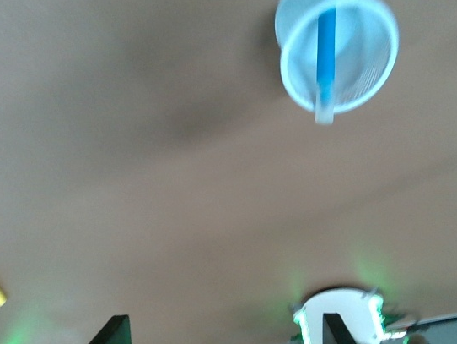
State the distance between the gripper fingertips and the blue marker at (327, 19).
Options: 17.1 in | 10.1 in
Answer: 10.1 in
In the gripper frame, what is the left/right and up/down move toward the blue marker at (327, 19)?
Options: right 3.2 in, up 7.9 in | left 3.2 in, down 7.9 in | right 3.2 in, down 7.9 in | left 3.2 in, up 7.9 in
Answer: right 3.2 in, up 7.9 in
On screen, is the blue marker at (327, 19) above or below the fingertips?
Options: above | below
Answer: above
